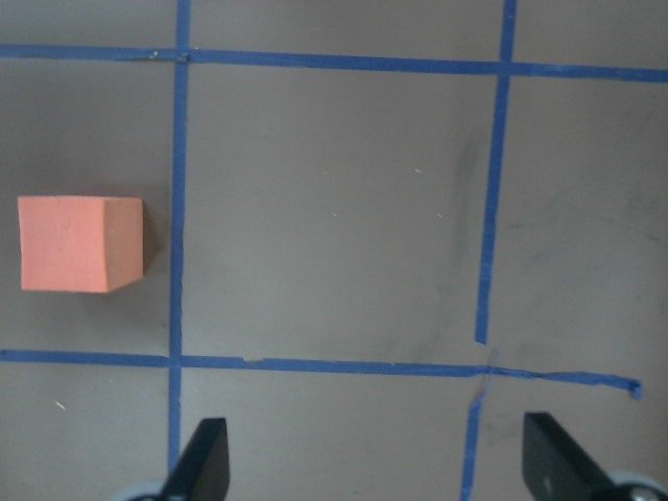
the orange block left/right of gripper - left
the orange block ahead of fingertips along the gripper's pointing direction - 16.1 cm
